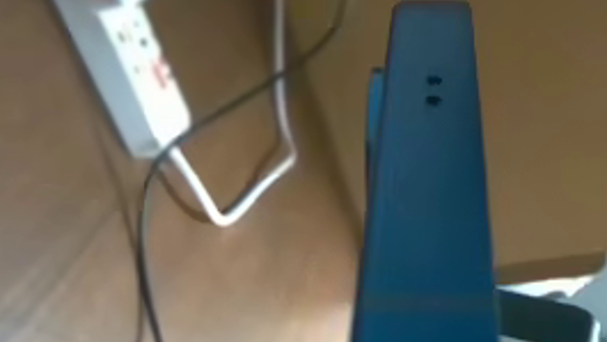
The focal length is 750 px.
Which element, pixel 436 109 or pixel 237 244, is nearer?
pixel 436 109

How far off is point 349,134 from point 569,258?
0.340 metres

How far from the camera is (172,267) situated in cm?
56.0

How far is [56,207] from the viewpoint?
1.508ft

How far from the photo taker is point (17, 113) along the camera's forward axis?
44.9cm

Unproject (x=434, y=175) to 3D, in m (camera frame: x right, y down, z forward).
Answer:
(0.019, 0.001, 0.107)

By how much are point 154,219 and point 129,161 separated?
4.4 centimetres

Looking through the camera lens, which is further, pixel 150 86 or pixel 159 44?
pixel 159 44

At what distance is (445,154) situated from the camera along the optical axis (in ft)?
0.362

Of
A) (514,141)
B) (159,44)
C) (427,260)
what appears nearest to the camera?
(427,260)

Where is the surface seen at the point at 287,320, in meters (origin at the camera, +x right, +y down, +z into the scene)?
(-0.014, 0.143, 0.720)

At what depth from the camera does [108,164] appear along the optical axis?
51.8cm

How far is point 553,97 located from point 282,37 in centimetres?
32.2

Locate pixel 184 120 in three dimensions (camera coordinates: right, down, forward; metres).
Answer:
(-0.084, -0.036, 0.575)

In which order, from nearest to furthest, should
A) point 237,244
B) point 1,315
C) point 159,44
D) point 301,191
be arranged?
point 1,315 < point 159,44 < point 237,244 < point 301,191

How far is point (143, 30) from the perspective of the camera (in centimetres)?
54.0

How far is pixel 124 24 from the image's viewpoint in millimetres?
520

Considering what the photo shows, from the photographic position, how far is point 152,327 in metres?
0.520

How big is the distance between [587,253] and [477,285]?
93.9cm

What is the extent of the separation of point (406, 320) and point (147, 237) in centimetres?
46.7

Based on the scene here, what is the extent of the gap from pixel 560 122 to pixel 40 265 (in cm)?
63.8

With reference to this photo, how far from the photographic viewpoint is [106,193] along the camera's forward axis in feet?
1.668

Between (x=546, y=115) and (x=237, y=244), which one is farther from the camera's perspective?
(x=546, y=115)
